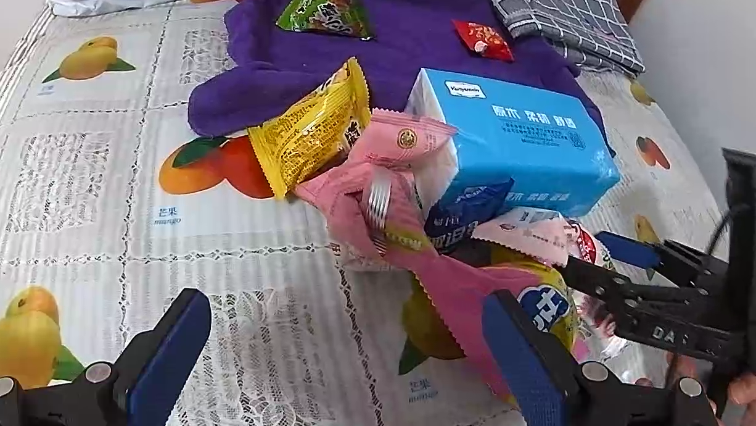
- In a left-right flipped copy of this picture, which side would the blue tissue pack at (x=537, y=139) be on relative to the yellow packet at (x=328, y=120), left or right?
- Left.
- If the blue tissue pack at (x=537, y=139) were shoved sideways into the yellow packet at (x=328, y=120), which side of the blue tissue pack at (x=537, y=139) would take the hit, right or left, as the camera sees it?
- Left.
